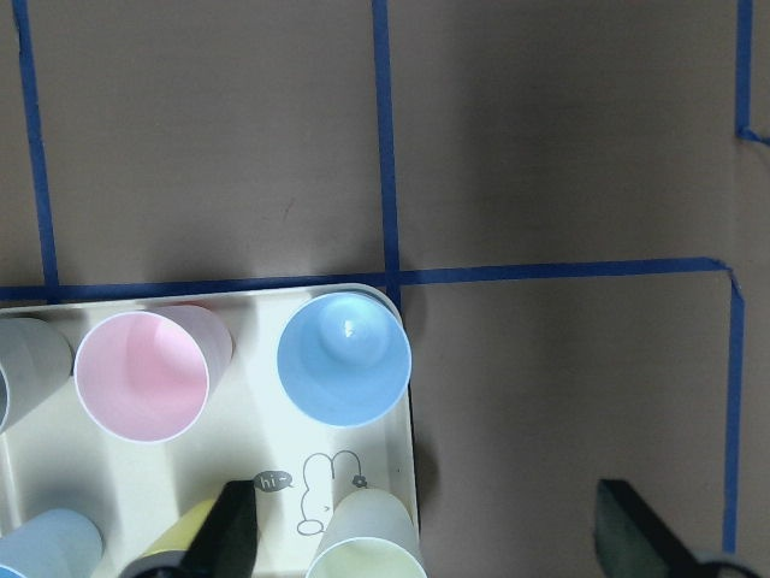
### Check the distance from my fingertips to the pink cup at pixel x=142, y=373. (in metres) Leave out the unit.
0.271

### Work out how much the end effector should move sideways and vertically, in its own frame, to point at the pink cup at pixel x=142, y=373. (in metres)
left by 0.176, down by 0.020

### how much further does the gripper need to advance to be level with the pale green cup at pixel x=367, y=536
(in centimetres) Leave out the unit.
15.9

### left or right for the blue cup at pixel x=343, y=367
left

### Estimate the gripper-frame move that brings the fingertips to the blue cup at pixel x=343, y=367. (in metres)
left by 0.045, down by 0.022, forward by 0.228

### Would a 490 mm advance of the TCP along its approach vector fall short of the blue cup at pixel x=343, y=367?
nope

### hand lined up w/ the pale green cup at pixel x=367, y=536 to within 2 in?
nope

